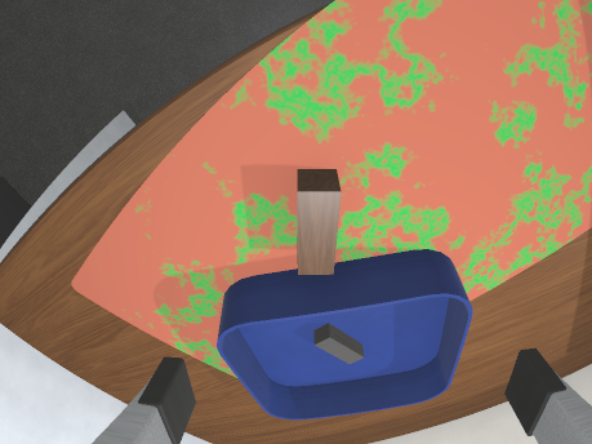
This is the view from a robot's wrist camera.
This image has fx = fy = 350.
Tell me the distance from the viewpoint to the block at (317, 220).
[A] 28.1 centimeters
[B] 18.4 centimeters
[A] 28.1 centimeters
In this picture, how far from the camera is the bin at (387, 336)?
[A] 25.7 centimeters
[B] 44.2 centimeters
[B] 44.2 centimeters
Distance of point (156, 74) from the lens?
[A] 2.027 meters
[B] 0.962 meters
[B] 0.962 meters
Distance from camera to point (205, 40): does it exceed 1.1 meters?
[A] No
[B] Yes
[A] No
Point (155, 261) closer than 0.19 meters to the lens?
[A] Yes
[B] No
[B] No
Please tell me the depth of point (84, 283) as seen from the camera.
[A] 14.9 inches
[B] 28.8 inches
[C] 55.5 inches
[A] 14.9 inches
